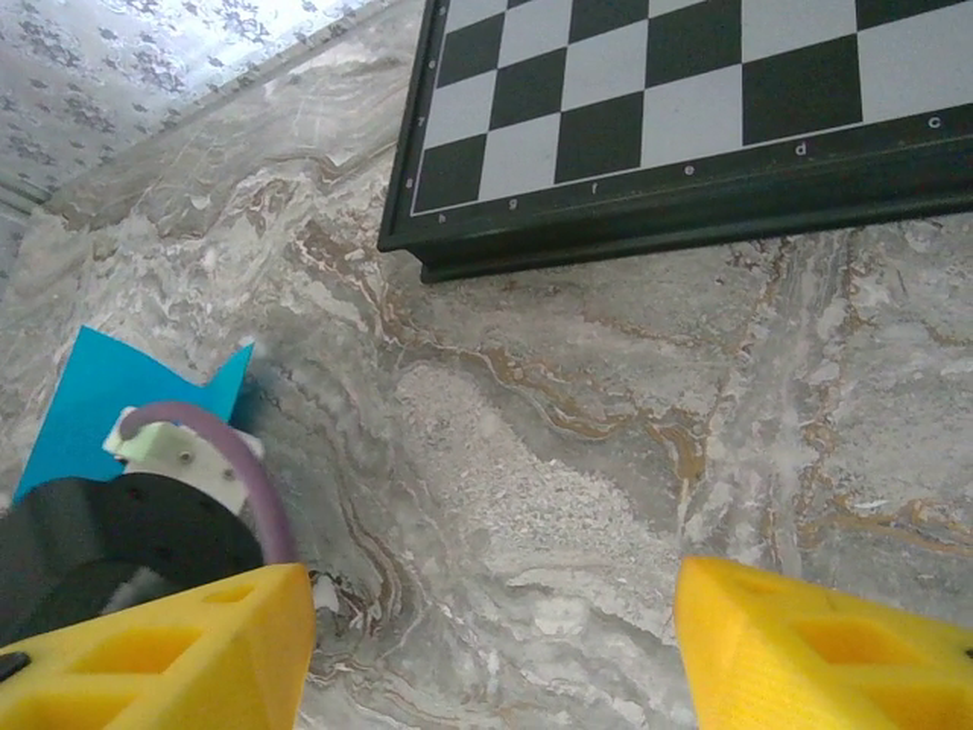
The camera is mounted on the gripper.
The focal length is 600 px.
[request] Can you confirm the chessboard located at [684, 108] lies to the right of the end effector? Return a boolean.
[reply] True
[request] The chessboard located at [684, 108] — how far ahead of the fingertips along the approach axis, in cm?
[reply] Roughly 19.7 cm.
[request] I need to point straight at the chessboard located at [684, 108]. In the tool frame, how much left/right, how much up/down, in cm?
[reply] 8.1 cm to the right, then 6.4 cm up.
